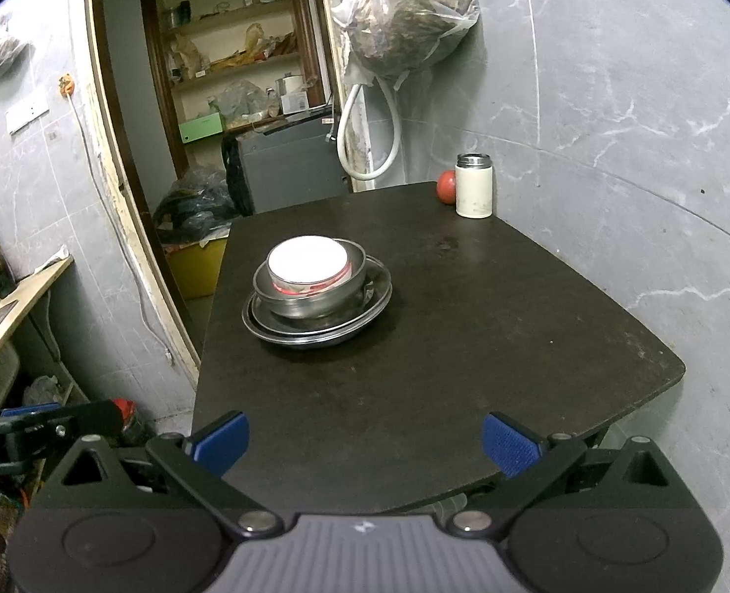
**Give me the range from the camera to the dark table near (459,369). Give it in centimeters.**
32

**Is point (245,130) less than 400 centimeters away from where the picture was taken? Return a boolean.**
true

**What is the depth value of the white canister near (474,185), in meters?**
0.58

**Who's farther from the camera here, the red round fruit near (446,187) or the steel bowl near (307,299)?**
red round fruit

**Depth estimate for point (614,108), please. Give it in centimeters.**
29

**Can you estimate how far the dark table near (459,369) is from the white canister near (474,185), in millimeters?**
382

